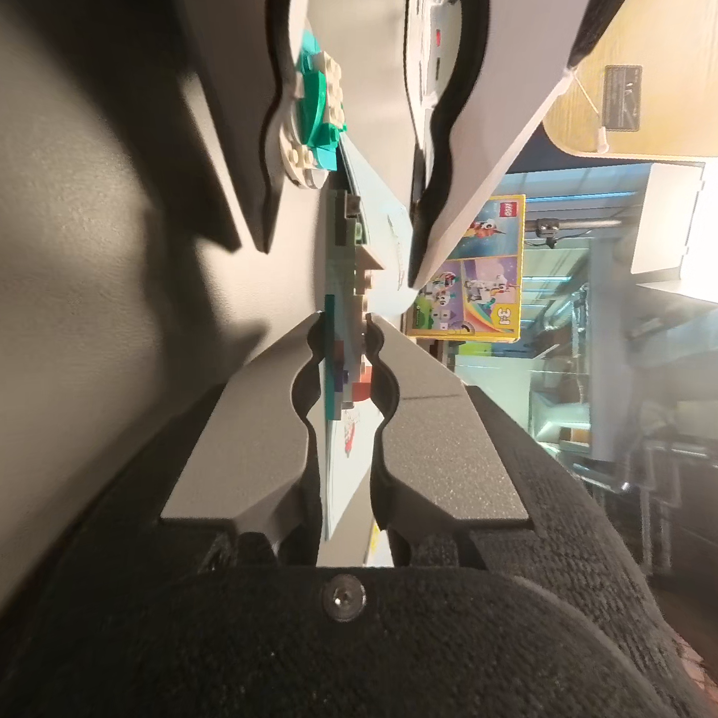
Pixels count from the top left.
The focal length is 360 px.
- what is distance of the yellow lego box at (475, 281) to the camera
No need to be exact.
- about 474 millimeters
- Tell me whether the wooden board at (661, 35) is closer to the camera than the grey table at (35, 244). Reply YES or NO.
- NO
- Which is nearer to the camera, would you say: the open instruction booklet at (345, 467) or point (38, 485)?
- point (38, 485)
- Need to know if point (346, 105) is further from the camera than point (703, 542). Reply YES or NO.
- NO
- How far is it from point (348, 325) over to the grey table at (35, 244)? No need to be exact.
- about 82 millimeters
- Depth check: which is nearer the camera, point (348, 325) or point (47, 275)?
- point (47, 275)
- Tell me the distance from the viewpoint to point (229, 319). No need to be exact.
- about 115 millimeters
